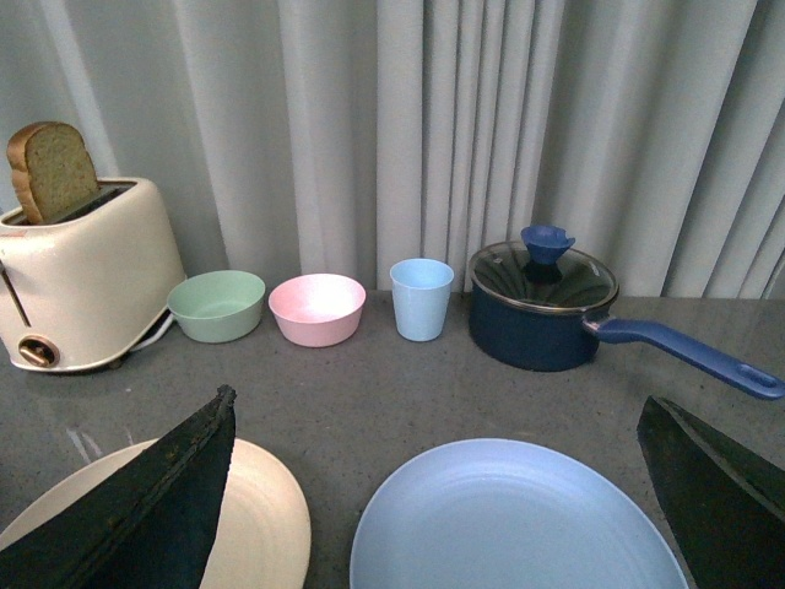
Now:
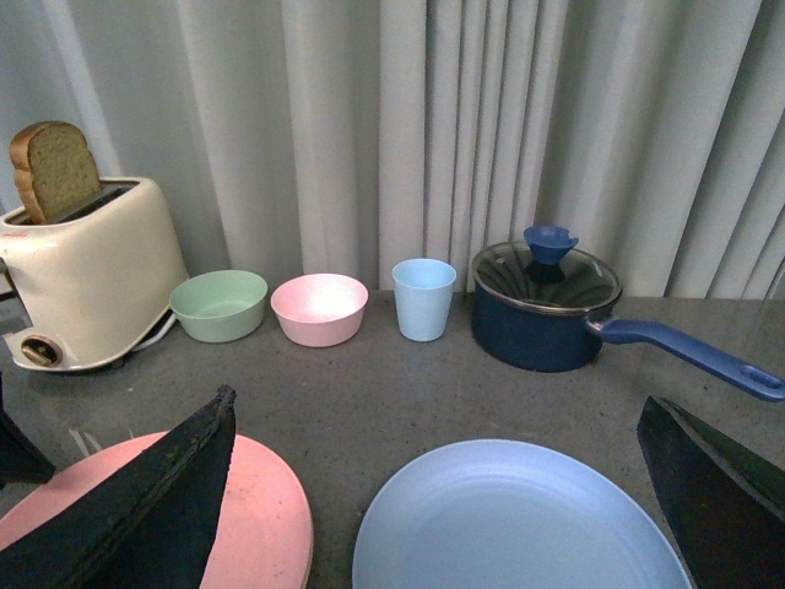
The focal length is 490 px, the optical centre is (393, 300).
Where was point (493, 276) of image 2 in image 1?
[491, 276]
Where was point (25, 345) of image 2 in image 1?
[22, 345]
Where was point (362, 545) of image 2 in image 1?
[360, 544]
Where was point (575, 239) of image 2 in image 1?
[572, 239]
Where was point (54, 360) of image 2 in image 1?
[52, 360]
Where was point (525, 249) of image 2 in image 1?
[522, 249]
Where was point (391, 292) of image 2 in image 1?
[389, 292]
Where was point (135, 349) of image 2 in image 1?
[133, 349]
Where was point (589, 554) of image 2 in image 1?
[586, 552]
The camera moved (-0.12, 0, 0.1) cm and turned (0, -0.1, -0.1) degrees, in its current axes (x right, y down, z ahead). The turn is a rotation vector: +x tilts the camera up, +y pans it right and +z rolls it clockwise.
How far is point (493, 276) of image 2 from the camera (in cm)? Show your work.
Match in image 1: (491, 276)
Lens distortion: small
Without the rotation = (491, 276) rotated by (0, 0.1, 0.1) degrees = (492, 276)
Parallax in x = 492 - 493 = -1 px, too small to triangulate
Depth ~ 55.5 cm
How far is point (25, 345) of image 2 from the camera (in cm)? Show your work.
Match in image 1: (22, 345)
Lens distortion: small
Without the rotation = (22, 345) rotated by (0, 0.1, 0.1) degrees = (23, 344)
Parallax in x = 23 - 25 = -2 px, too small to triangulate
Depth ~ 49.1 cm
